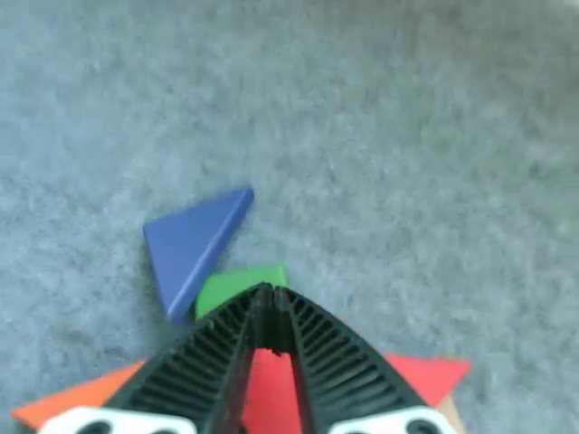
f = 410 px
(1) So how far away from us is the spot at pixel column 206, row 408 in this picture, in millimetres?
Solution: 79 mm
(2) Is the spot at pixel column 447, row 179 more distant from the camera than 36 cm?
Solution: no
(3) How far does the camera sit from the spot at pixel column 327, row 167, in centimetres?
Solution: 19.2 cm
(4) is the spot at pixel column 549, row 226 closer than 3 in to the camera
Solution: no
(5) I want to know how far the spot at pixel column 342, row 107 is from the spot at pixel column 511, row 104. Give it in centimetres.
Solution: 8.9 cm
